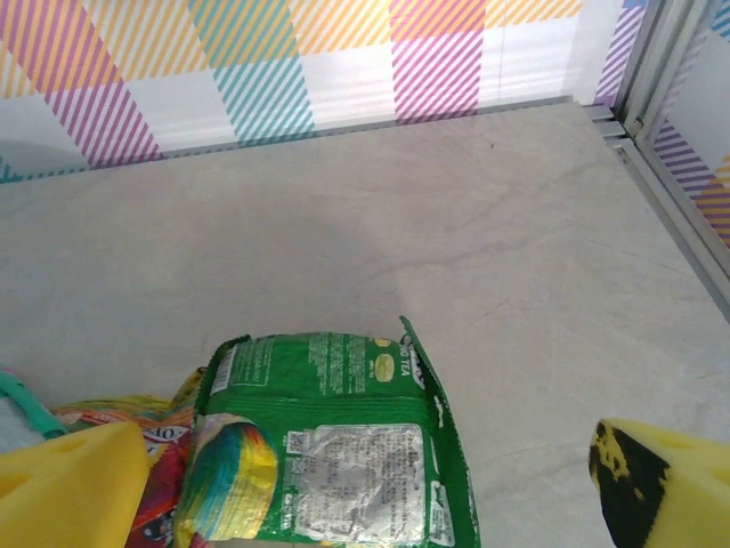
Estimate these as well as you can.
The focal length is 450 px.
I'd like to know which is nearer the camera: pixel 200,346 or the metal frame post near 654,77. pixel 200,346
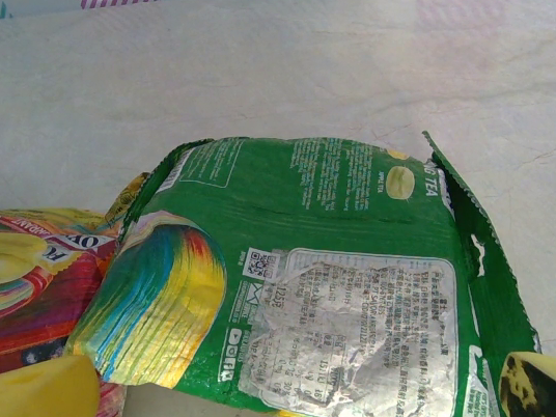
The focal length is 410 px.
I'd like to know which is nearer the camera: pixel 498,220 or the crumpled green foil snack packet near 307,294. the crumpled green foil snack packet near 307,294
